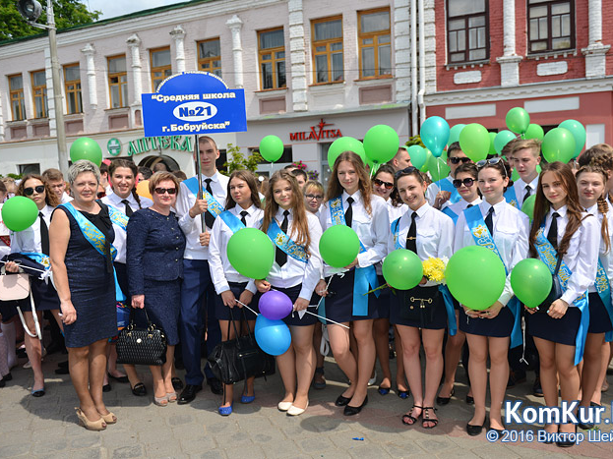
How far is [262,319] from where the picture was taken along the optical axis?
3569 millimetres

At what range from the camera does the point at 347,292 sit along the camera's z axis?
367 centimetres

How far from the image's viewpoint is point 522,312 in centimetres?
354

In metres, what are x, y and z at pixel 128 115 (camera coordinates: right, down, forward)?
(-6.30, -4.04, 17.37)

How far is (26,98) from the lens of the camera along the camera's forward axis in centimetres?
1920

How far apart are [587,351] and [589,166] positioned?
1244 millimetres

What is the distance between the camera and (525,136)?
229 inches

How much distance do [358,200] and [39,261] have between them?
290 cm

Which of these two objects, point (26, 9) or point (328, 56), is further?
point (328, 56)

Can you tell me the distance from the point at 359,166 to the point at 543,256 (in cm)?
145

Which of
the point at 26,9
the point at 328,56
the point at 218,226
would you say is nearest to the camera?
the point at 218,226

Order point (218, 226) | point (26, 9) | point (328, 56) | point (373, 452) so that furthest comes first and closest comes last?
point (328, 56)
point (26, 9)
point (218, 226)
point (373, 452)

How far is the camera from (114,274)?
386 cm

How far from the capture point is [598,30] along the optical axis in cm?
1149

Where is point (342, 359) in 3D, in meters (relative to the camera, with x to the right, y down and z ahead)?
(0.28, 1.00, 3.74)

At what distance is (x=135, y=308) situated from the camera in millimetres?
3882

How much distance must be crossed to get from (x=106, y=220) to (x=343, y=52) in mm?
12081

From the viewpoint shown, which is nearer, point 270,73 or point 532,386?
point 532,386

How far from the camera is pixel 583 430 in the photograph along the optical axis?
10.7ft

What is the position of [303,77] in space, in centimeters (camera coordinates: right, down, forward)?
(-9, -464, 1483)

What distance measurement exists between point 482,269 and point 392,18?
40.8ft

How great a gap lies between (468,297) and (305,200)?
176 cm

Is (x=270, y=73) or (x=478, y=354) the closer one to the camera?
(x=478, y=354)
